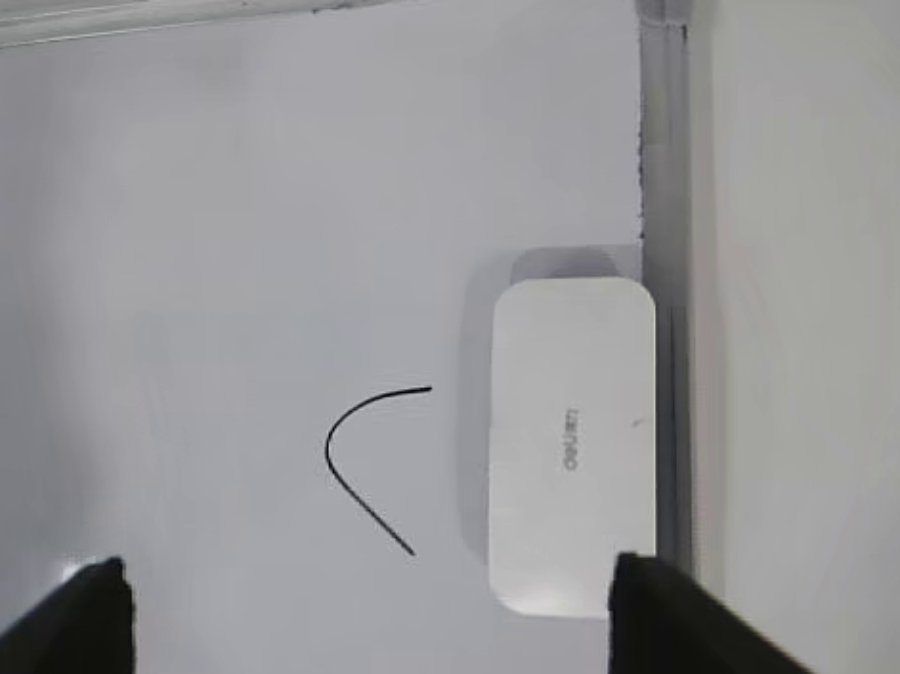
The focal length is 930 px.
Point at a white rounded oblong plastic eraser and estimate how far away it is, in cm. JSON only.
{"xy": [572, 405], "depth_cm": 35.6}
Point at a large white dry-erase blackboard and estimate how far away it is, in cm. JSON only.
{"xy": [85, 285], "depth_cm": 44.8}
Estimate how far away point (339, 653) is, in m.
0.399
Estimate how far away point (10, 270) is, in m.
0.459
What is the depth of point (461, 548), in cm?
39.0
